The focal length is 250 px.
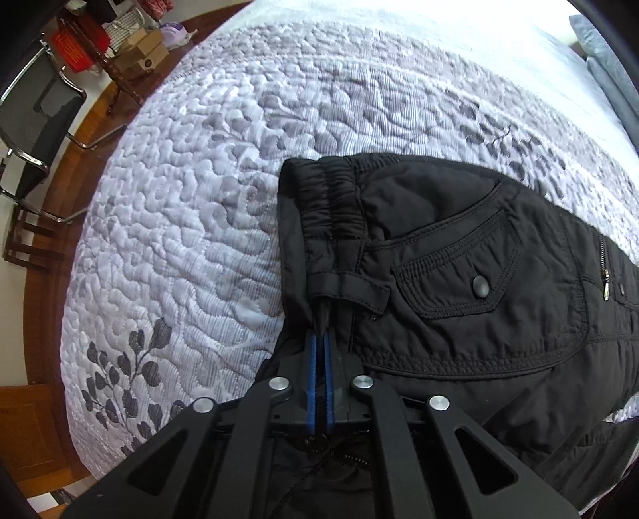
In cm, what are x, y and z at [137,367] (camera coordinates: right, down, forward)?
(-16.4, 8.8, 16.5)

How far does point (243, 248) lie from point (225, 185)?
0.207ft

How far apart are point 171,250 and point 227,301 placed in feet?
0.240

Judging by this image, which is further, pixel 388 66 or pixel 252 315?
pixel 388 66

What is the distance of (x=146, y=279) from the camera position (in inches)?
7.07

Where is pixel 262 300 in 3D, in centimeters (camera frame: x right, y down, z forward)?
(-3.9, 2.1, 16.8)

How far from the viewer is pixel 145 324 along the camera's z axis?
0.557 ft

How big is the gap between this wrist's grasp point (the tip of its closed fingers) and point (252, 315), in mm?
59

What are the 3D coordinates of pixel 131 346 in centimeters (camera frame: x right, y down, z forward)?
(-17.2, 6.9, 16.8)

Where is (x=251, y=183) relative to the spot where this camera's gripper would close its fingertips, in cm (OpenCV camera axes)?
(-5.6, -10.8, 6.0)

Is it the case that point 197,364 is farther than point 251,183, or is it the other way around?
point 251,183

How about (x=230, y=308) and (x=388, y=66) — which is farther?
(x=388, y=66)

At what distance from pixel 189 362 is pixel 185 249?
0.091 meters

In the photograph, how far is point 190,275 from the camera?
17.5 centimetres

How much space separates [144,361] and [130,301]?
2.20 inches

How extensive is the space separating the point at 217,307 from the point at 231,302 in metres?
0.011

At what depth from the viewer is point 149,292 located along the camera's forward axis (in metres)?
0.178

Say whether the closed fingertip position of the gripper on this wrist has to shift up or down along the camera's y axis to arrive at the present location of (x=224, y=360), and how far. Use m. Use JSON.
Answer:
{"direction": "down", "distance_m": 0.029}

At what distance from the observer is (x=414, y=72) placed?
7.91 inches

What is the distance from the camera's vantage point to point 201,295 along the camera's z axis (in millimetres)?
172

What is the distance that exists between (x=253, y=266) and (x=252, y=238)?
0.022m

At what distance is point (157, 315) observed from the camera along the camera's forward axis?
0.559 ft

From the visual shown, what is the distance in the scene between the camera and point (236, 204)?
0.614 ft

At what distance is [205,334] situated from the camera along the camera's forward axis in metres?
0.164

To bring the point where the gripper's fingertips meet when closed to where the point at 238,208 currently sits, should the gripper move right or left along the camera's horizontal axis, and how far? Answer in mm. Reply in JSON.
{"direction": "left", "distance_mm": 65}
